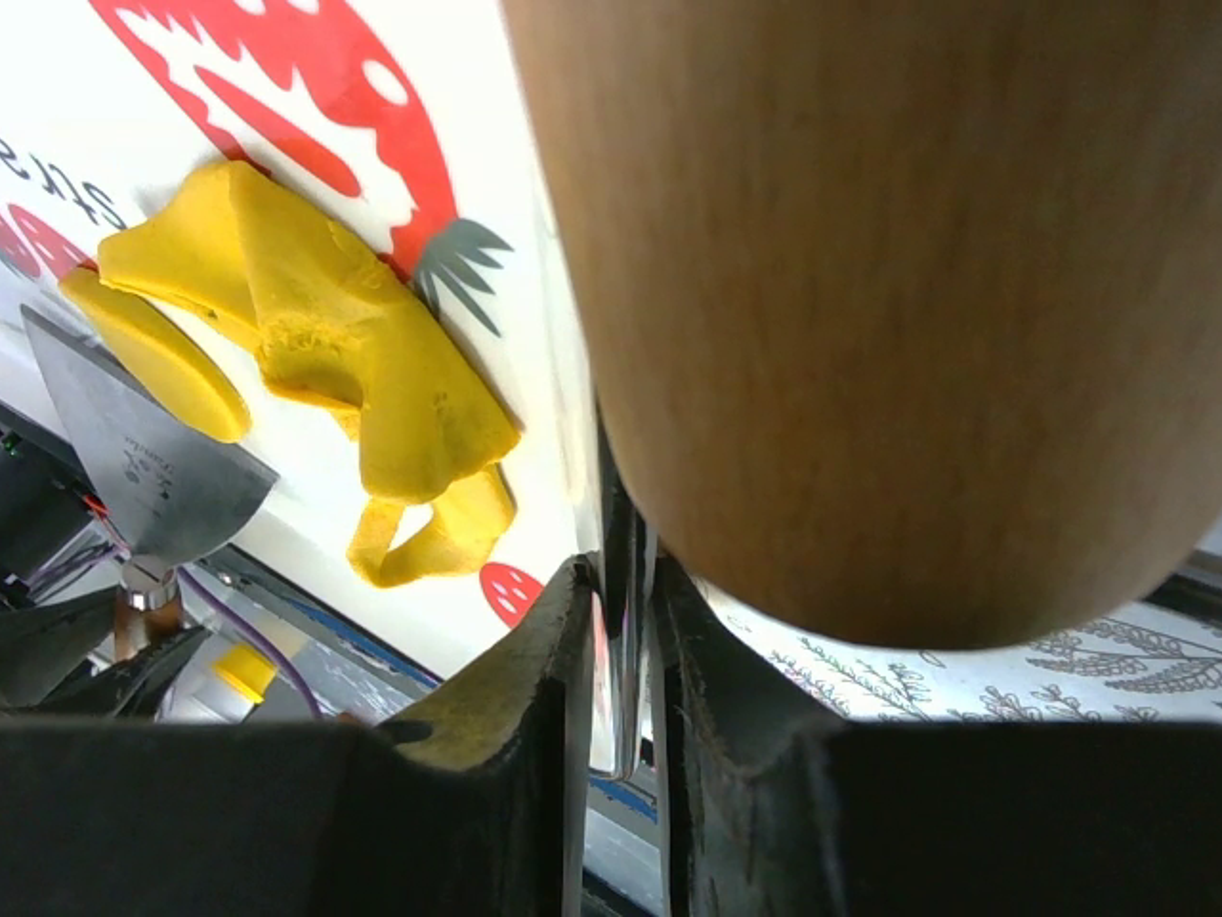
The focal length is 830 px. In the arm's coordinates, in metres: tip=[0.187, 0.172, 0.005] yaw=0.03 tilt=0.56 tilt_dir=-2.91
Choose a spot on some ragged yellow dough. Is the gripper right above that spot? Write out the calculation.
Ragged yellow dough: pixel (163, 358)
Where the gripper would land: (630, 559)
Offset right in the image ≈ -0.112 m
Offset up in the image ≈ 0.000 m
Image right, in the arm's axes = (cos(yaw), sin(yaw)) = (cos(0.03), sin(0.03)) = (1.000, 0.030)
Image up, in the arm's axes = (-sin(yaw), cos(yaw)) = (-0.030, 1.000)
Move = offset right × image right + offset up × image up = -0.112 × (1.000, 0.030) + 0.000 × (-0.030, 1.000) = (-0.112, -0.003) m
New position = tip + move = (0.187, 0.172) + (-0.112, -0.003) = (0.075, 0.169) m
Distance to move = √((-0.112)² + (-0.003)²) = 0.112 m
Lined up (within 0.02 m)? 0.112 ≥ 0.02, so no
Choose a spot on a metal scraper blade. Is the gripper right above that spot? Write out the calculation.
Metal scraper blade: pixel (178, 486)
Where the gripper would land: (630, 559)
Offset right in the image ≈ -0.148 m
Offset up in the image ≈ -0.072 m (as if seen from straight overhead; perspective puts the point's pixel above the landing spot)
Image right, in the arm's axes = (cos(yaw), sin(yaw)) = (cos(0.03), sin(0.03)) = (1.000, 0.030)
Image up, in the arm's axes = (-sin(yaw), cos(yaw)) = (-0.030, 1.000)
Move = offset right × image right + offset up × image up = -0.148 × (1.000, 0.030) + (-0.072) × (-0.030, 1.000) = (-0.146, -0.076) m
New position = tip + move = (0.187, 0.172) + (-0.146, -0.076) = (0.041, 0.096) m
Distance to move = √((-0.146)² + (-0.076)²) = 0.165 m
Lined up (within 0.02 m)? 0.165 ≥ 0.02, so no
